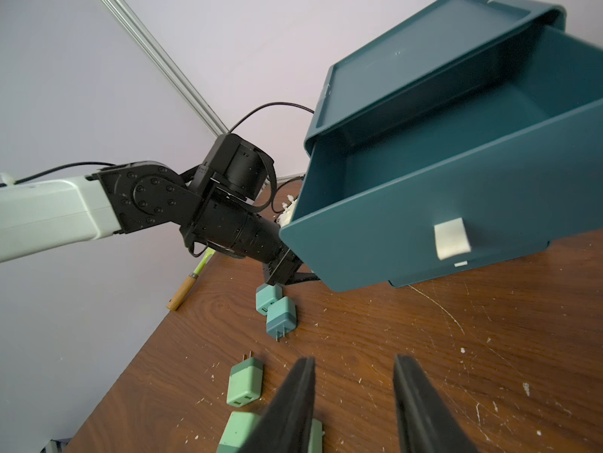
Input: In this picture, the clamped green plug at (247, 372) is left of the gripper or right? Reply in plain English.
Output: Aligning the TCP with the clamped green plug at (247, 372) requires a shift to the left.
Input: In the gripper's frame of reference, is the clamped green plug at (247, 372) up or down from the jaws' axis, and how much (m)? Round it. Reply in plain English.
Output: In tool coordinates, the vertical delta from the gripper's pointing axis to the clamped green plug at (247, 372) is 0.23 m down.
Input: If the gripper moves 0.22 m in the direction it points, is it still short of the clamped green plug at (247, 372), or not? Answer yes or no.
Output: No.
